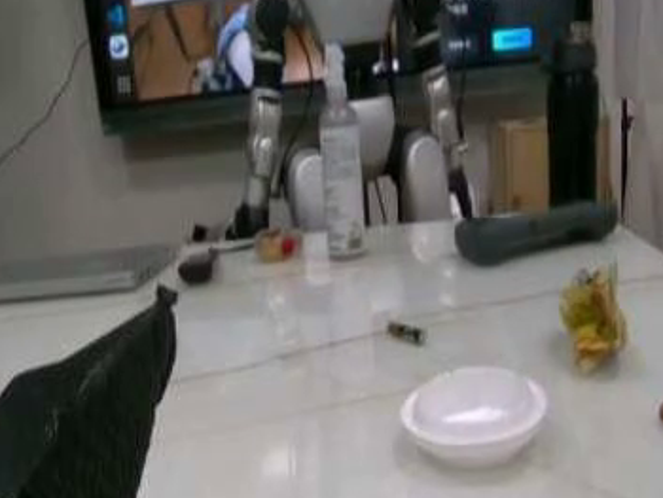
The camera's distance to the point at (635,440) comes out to 0.370 meters.
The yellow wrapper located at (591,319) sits 0.481 meters from the camera.
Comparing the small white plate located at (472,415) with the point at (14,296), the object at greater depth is the point at (14,296).
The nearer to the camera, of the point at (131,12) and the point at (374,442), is the point at (374,442).
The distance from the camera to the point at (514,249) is 0.755 meters.
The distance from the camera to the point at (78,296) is 0.849 meters.
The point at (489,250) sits 0.746 meters from the camera.
